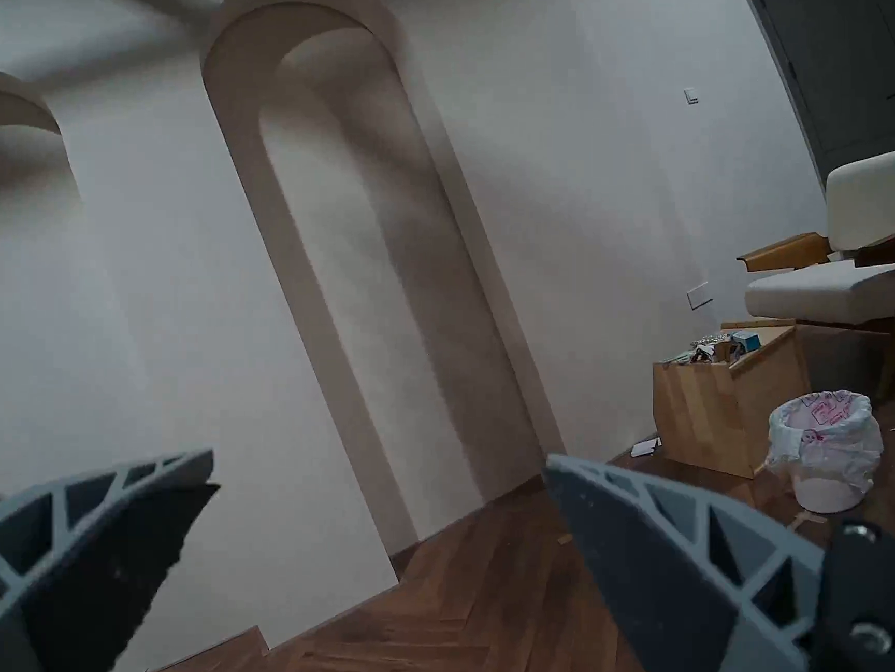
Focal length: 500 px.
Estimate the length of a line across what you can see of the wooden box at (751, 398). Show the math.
Physical span ≈ 52.8 cm
Edges: (654, 414), (809, 390)
Span in the image = √((809 - 654)² + (414 - 390)²) = 157 px
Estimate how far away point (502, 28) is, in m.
1.992
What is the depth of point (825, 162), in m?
2.789
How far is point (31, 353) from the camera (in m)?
1.600
